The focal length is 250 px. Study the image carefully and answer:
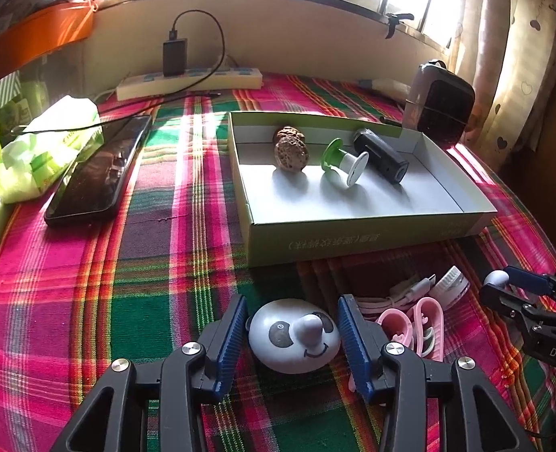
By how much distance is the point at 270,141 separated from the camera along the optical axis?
240mm

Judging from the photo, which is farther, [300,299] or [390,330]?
[300,299]

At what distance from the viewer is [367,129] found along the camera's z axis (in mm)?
242

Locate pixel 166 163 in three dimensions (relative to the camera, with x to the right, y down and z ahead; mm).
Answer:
(-101, -57, 204)

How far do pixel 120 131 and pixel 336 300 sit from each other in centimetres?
28.1

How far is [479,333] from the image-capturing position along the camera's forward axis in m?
0.12

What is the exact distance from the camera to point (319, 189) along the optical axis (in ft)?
0.66

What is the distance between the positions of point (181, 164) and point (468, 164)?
1.480 ft

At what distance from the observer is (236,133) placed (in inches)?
8.85

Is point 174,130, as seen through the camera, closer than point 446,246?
No

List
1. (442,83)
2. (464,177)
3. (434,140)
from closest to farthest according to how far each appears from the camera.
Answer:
(464,177) < (442,83) < (434,140)

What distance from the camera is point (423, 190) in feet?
0.76

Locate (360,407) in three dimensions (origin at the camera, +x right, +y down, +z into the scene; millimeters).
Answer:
(40, 90, 94)

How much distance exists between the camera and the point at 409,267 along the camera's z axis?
160 mm

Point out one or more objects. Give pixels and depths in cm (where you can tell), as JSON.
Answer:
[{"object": "power strip", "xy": [188, 81], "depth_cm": 34.0}, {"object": "phone", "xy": [99, 170], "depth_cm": 18.7}, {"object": "tissue pack", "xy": [47, 145]}, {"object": "white cable", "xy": [405, 292]}, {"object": "shallow green box", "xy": [353, 242], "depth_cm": 14.6}]

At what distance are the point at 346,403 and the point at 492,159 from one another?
3.475 feet

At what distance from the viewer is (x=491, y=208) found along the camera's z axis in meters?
0.18

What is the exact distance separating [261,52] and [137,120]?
1.141 feet
